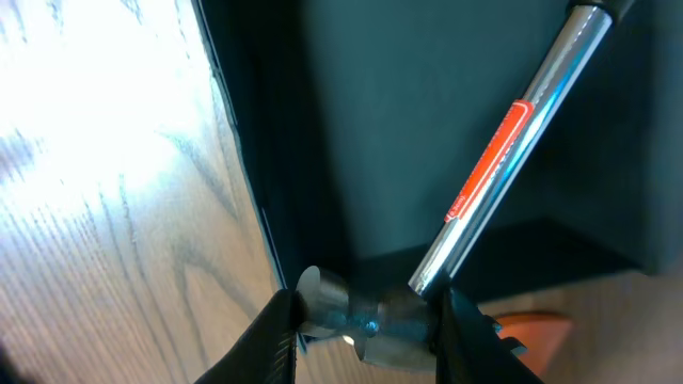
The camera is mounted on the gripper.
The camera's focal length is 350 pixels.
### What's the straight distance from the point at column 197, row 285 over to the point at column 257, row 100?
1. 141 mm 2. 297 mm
1.

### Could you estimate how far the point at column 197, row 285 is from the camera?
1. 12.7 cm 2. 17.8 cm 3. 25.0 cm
3.

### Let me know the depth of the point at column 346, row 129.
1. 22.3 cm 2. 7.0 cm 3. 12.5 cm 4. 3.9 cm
1.

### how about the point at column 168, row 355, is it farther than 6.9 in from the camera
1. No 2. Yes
2.

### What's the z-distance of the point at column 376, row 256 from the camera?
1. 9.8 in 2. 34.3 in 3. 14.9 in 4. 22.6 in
1.

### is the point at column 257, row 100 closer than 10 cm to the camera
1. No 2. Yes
1.

